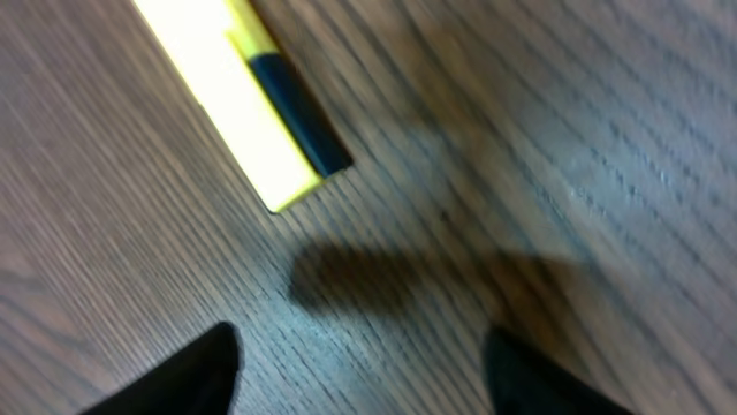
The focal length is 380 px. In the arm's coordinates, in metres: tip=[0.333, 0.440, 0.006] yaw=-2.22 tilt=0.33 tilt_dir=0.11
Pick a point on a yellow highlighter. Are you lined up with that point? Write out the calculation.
Yellow highlighter: at (244, 82)
Where the gripper would land: (374, 321)
Gap right in the image ≈ -0.035 m
Gap up in the image ≈ 0.065 m
Image right, in the arm's axes = (cos(yaw), sin(yaw)) = (cos(-2.22), sin(-2.22)) = (-0.605, -0.797)
Image up, in the arm's axes = (-sin(yaw), cos(yaw)) = (0.797, -0.605)
Move = gap right * image right + gap up * image up = -0.035 * (-0.605, -0.797) + 0.065 * (0.797, -0.605) = (0.073, -0.011) m
New position = tip + move = (0.333, 0.440) + (0.073, -0.011) = (0.406, 0.429) m
Length of the move = sqrt(0.073^2 + (-0.011)^2) = 0.074 m
Lined up (within 0.02 m)? 0.074 >= 0.02, so no
